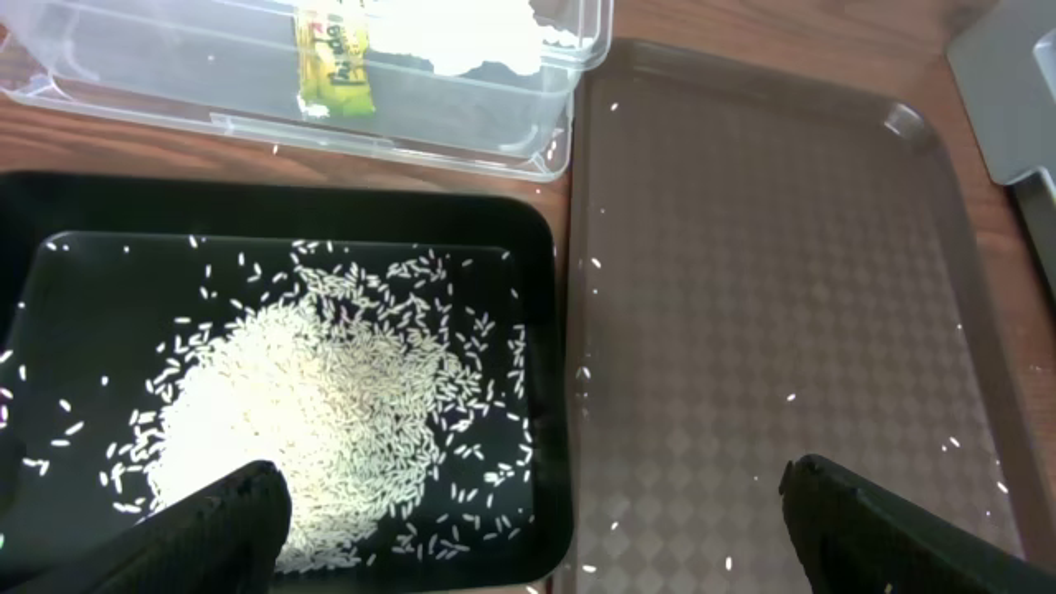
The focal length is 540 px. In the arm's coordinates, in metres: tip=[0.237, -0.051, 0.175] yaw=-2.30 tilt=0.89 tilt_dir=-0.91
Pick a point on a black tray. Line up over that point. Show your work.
Black tray: at (60, 520)
Where the gripper would land: (447, 515)
Error right in the image ≈ -0.165 m
Error up in the image ≈ -0.005 m
Image right, in the arm's axes = (cos(yaw), sin(yaw)) = (cos(-2.30), sin(-2.30)) = (-0.666, -0.746)
Image up, in the arm's axes = (-sin(yaw), cos(yaw)) = (0.746, -0.666)
Move = error right · image right + error up · image up = -0.165 · (-0.666, -0.746) + (-0.005) · (0.746, -0.666) = (0.106, 0.126) m
Target = tip + move = (0.237, -0.051) + (0.106, 0.126) = (0.343, 0.075) m
Distance to move = √(0.106² + 0.126²) = 0.165 m
Lined up before the move (within 0.02 m)? 0.165 ≥ 0.02, so no
